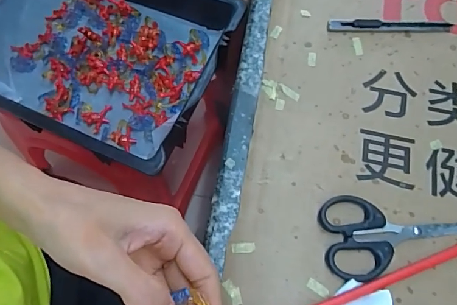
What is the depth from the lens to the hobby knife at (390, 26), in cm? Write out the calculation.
Opposite edges: (327, 25), (454, 25)
Physical size across the line of sight ≈ 12.7 cm
Apparent size = 454 − 327 = 127 px
Focal length ≈ 400 px
Depth = focal length × physical size ÷ apparent size = 400 × 12.7 ÷ 127 = 40.0 cm
